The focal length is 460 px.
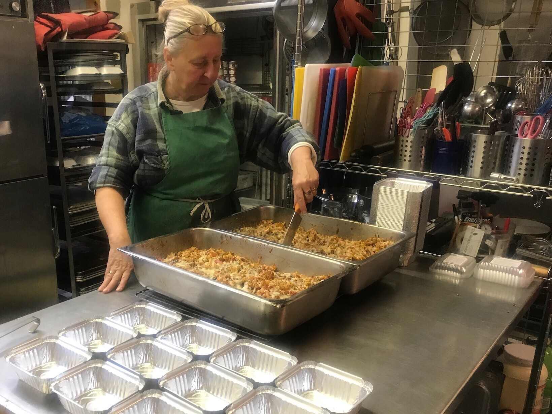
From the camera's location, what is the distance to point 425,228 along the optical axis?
1.62 m

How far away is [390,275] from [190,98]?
897 millimetres

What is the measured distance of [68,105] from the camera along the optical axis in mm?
3020

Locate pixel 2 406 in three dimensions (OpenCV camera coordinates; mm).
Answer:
(-501, 365, 848)

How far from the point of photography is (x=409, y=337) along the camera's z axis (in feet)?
3.69

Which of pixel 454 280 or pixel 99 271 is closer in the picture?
pixel 454 280

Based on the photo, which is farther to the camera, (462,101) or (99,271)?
(99,271)

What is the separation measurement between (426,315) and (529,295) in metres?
0.38

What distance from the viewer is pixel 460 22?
2092 mm

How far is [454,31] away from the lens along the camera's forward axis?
6.48 feet

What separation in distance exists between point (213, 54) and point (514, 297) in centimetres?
116

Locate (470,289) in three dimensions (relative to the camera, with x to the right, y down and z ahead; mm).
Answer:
(586, 250, 1396)

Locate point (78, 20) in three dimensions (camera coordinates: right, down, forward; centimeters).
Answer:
(-107, -101, 252)

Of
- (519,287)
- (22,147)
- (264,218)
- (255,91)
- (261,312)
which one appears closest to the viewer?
(261,312)

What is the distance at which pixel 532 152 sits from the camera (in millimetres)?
1407

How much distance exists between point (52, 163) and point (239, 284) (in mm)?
1968

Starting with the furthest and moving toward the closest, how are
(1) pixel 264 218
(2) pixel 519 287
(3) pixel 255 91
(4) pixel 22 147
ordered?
(3) pixel 255 91 > (4) pixel 22 147 > (1) pixel 264 218 > (2) pixel 519 287

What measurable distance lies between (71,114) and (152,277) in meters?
1.85

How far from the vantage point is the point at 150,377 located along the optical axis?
0.92 meters

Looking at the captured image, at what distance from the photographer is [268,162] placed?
178cm

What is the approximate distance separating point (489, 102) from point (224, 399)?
1.54 meters

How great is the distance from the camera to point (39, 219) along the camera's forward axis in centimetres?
241

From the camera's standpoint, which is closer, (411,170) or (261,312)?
(261,312)
